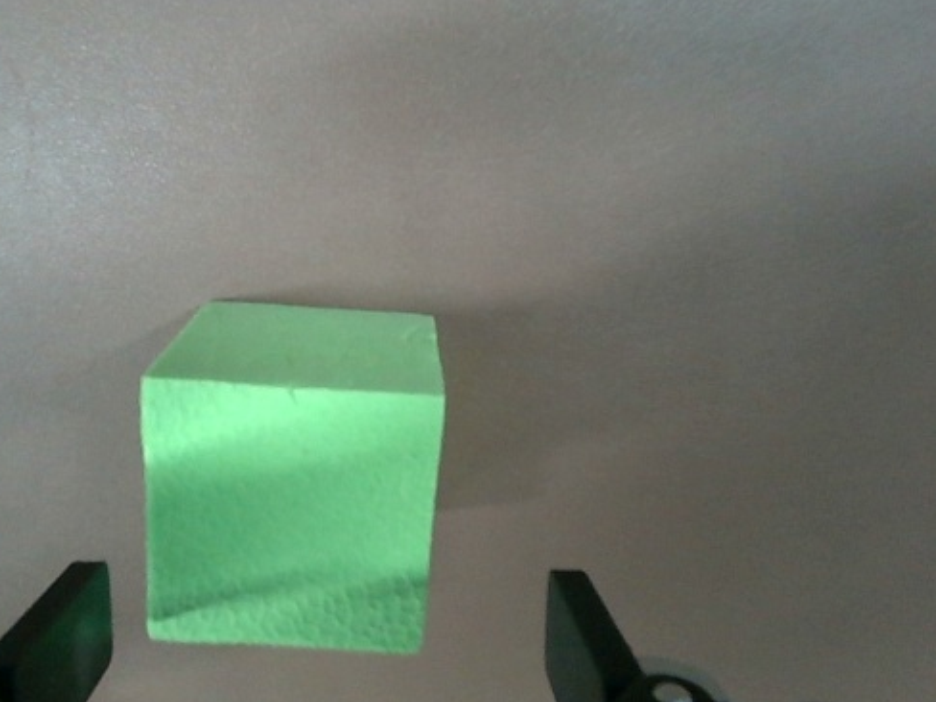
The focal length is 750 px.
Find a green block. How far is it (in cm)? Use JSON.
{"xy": [296, 472], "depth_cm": 14.8}
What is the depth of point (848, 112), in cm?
18.7
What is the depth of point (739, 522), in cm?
22.0
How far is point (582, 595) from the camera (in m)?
0.129
